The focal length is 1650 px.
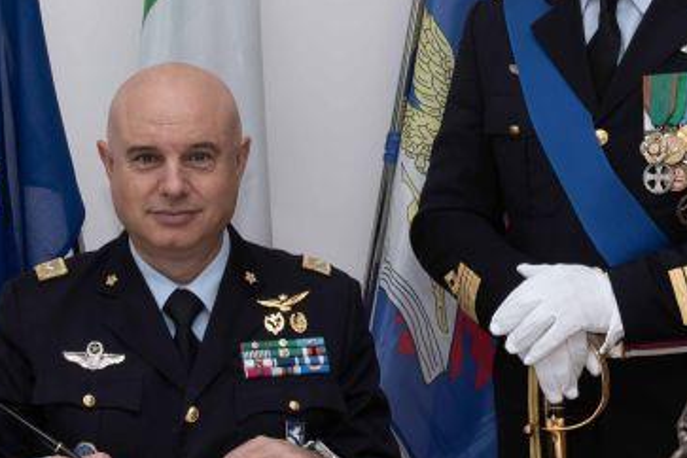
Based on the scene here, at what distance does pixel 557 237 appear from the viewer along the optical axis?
2.26 m

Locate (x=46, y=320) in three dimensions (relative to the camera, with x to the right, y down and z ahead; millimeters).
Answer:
(-374, 116, 2063)

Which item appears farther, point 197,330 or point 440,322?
point 440,322

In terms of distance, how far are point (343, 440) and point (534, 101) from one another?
1.80 ft

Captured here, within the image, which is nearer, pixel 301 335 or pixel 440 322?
pixel 301 335

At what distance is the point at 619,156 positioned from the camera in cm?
226

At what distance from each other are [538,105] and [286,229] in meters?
1.07

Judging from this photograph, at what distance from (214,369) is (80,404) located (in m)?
0.17

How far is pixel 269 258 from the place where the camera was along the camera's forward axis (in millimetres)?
2190

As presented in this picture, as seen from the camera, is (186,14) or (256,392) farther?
(186,14)

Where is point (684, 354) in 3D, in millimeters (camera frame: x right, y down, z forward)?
(446, 165, 2240)

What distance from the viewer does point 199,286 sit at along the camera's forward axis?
2119 mm

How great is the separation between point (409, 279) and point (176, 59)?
0.58 meters

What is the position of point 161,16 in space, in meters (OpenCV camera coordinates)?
(-0.33, -0.39, 3.00)

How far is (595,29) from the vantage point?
2357 mm

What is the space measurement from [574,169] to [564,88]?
0.12 metres

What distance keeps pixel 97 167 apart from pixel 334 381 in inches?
49.6

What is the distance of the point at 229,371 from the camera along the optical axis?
206cm

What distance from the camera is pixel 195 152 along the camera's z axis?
209 centimetres

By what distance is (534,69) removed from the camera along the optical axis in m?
2.30

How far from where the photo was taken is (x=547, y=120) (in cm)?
226
